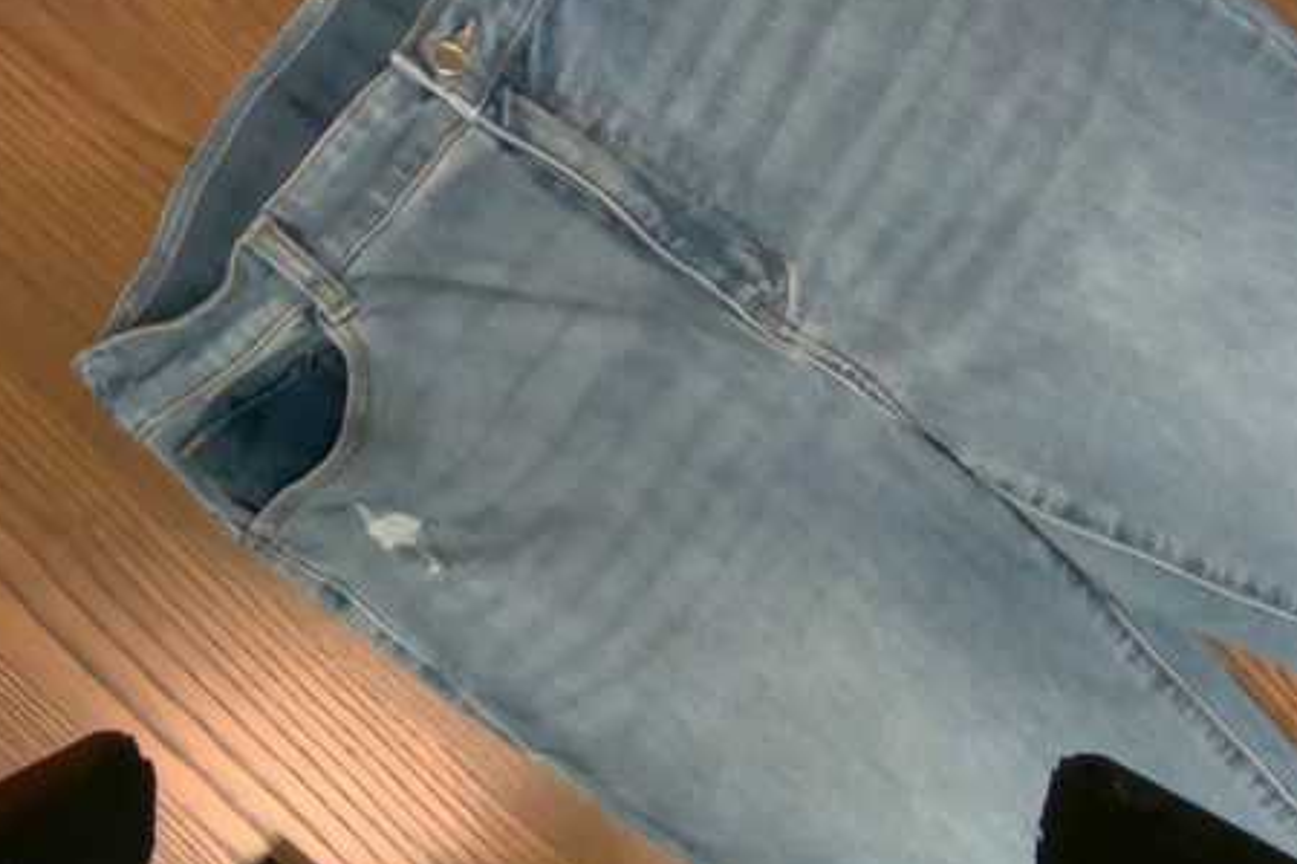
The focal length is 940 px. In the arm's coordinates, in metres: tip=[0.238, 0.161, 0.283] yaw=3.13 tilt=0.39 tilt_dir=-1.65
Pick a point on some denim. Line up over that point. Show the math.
Denim: pixel (853, 351)
Going straight down, the gripper lands at: (581, 487)
Offset right in the image ≈ 0.111 m
Offset up in the image ≈ 0.057 m
Image right, in the arm's axes = (cos(yaw), sin(yaw)) = (cos(3.13), sin(3.13)) = (-1.000, 0.012)
Image up, in the arm's axes = (-sin(yaw), cos(yaw)) = (-0.012, -1.000)
Move = offset right × image right + offset up × image up = 0.111 × (-1.000, 0.012) + 0.057 × (-0.012, -1.000) = (-0.112, -0.056) m
Target = tip + move = (0.238, 0.161) + (-0.112, -0.056) = (0.126, 0.105) m
Distance to move = √((-0.112)² + (-0.056)²) = 0.125 m
Already lined up (within 0.02 m)? 0.125 ≥ 0.02, so no
